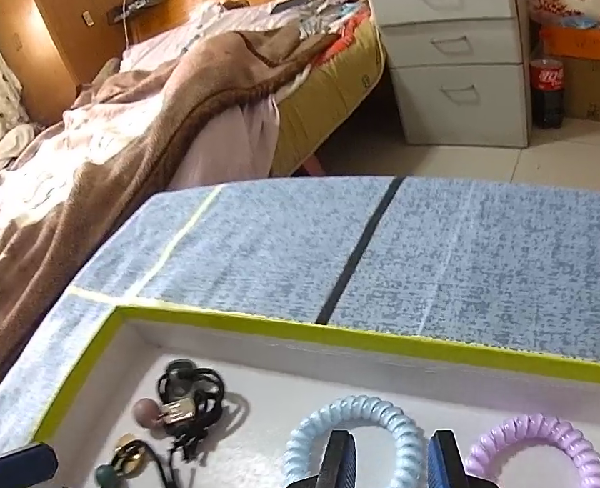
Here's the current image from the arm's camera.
**2 metres: is the surface at (197,107) farther than that from the camera?**
no

**0.5 metres: is the surface at (107,414) farther than that from the camera?**
no

**3 metres: is the surface at (368,156) farther than that from the camera?**
no

**0.55 metres: is the surface at (108,411) farther than that from the camera?**
no

**4.5 metres: is the surface at (81,81) farther than that from the camera?**
no

**0.5 metres: is the surface at (501,37) farther than that from the camera?**
yes

**Estimate the distance between the camera and the surface at (376,299). Answer in meters. Number only.**
0.208

**What distance is there between the surface at (368,156) and the surface at (376,299), in meters? Number only.**
1.214

